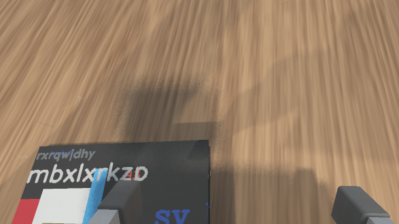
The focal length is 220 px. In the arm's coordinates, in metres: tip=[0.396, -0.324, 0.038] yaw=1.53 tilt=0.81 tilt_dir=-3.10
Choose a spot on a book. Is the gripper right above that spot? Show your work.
Book: pixel (165, 195)
Where the gripper would land if lowered vertically: (236, 208)
Offset right in the image ≈ -0.043 m
Offset up in the image ≈ 0.004 m
Image right, in the arm's axes = (cos(yaw), sin(yaw)) = (cos(1.53), sin(1.53)) = (0.041, 0.999)
Image up, in the arm's axes = (-sin(yaw), cos(yaw)) = (-0.999, 0.041)
Move = offset right × image right + offset up × image up = -0.043 × (0.041, 0.999) + 0.004 × (-0.999, 0.041) = (-0.006, -0.043) m
Goal = tip + move = (0.396, -0.324) + (-0.006, -0.043) = (0.390, -0.367) m
Length of the move = √((-0.006)² + (-0.043)²) = 0.043 m
Lined up (within 0.02 m)? 0.043 ≥ 0.02, so no
